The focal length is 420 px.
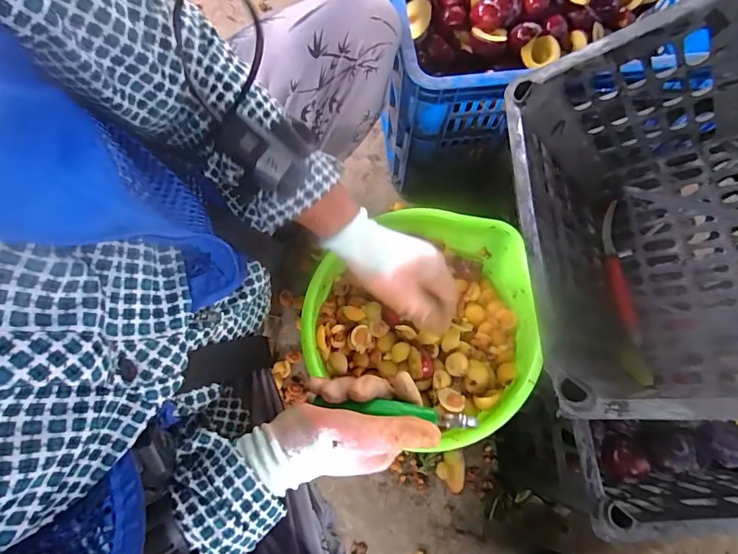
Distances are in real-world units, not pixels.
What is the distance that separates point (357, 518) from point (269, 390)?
14.68 inches

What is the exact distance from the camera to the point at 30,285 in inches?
8.32

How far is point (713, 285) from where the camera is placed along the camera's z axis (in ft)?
1.703

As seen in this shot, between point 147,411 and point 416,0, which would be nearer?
point 147,411

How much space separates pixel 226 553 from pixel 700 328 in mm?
569

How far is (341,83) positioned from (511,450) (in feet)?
1.851

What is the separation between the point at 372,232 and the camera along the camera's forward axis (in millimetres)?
401

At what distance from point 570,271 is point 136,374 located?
16.21 inches

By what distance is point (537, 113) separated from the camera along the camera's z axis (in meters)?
0.452

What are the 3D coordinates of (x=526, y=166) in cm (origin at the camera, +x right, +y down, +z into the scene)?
(15.8, -11.1, 42.4)

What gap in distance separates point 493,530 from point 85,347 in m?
0.661

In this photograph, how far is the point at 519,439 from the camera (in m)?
0.628

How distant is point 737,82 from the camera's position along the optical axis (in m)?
0.432

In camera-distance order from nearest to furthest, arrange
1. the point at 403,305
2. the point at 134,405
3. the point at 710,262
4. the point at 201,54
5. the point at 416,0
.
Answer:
the point at 134,405 < the point at 201,54 < the point at 403,305 < the point at 710,262 < the point at 416,0

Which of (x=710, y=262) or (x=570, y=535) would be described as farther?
(x=570, y=535)

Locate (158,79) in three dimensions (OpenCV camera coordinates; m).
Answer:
(-0.145, -0.136, 0.292)

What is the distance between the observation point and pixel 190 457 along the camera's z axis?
0.323 metres

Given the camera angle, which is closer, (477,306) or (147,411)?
(147,411)

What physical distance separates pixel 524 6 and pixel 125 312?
670 millimetres

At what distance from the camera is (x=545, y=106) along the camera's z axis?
449 mm

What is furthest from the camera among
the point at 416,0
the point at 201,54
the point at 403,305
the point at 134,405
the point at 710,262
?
the point at 416,0

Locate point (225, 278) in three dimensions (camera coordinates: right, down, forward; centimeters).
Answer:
(-10.5, 0.1, 30.9)

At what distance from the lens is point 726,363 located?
495 mm
